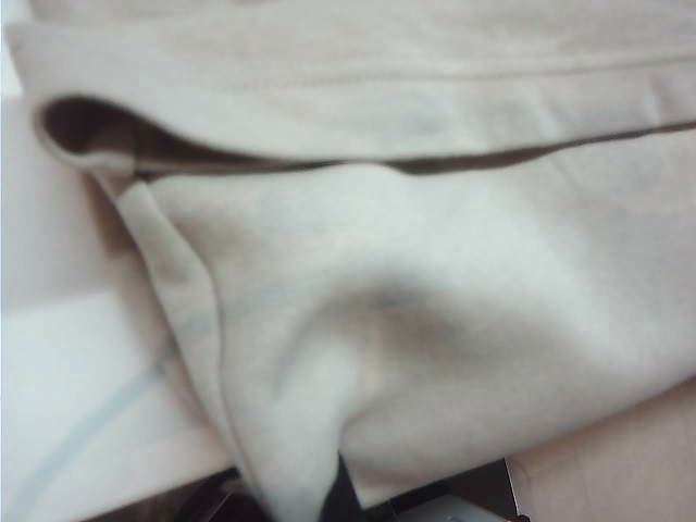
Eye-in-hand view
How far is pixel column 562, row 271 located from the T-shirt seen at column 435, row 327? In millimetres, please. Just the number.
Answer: 47
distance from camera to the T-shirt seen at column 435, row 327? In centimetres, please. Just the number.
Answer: 13
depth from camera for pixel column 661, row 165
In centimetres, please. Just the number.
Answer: 16
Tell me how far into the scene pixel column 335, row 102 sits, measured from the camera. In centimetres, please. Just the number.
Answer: 13
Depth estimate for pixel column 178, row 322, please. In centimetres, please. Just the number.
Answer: 11
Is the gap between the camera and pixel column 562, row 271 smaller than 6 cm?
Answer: Nope.
